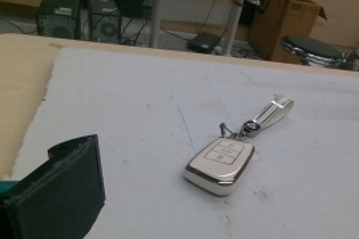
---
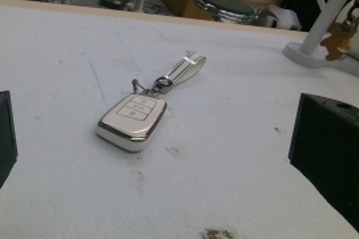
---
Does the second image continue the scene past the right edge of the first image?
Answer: Yes
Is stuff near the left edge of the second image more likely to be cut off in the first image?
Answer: No
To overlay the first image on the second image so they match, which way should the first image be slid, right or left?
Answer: Left
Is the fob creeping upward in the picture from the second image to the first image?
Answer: No
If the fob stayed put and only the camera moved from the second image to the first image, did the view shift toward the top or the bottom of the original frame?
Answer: The top
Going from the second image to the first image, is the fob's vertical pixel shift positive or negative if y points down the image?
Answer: Positive
